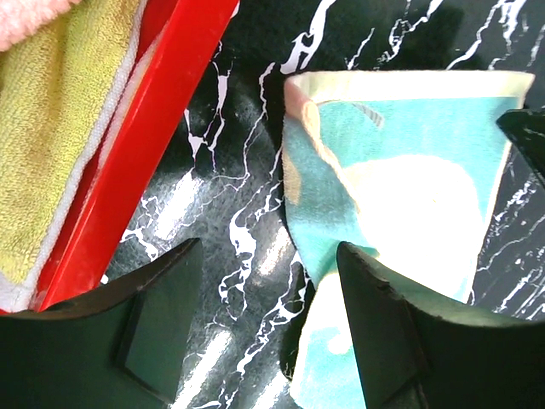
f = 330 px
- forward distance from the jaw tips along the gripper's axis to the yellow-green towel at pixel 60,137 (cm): 3.6
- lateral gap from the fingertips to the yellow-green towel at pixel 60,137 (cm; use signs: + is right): -9.3
